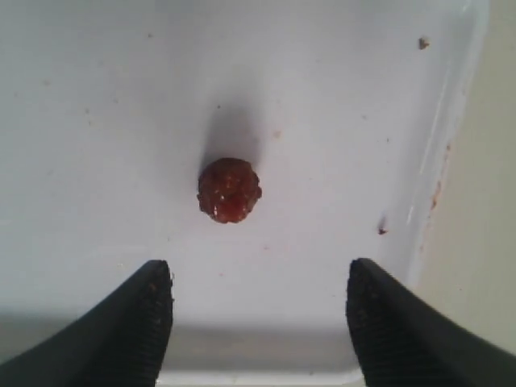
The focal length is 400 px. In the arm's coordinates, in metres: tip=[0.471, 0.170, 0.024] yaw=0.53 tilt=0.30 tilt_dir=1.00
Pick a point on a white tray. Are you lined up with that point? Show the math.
White tray: at (122, 92)
Where the gripper would land: (230, 238)
Gap right in the image ≈ -0.038 m
Gap up in the image ≈ 0.057 m
Image right, in the arm's axes = (cos(yaw), sin(yaw)) = (cos(0.53), sin(0.53)) = (0.863, 0.506)
Image up, in the arm's axes = (-sin(yaw), cos(yaw)) = (-0.506, 0.863)
Move = gap right × image right + gap up × image up = -0.038 × (0.863, 0.506) + 0.057 × (-0.506, 0.863) = (-0.062, 0.030) m
New position = tip + move = (0.471, 0.170) + (-0.062, 0.030) = (0.409, 0.200) m
Distance to move = √((-0.062)² + 0.030²) = 0.069 m
Lined up (within 0.02 m)? 0.069 ≥ 0.02, so no
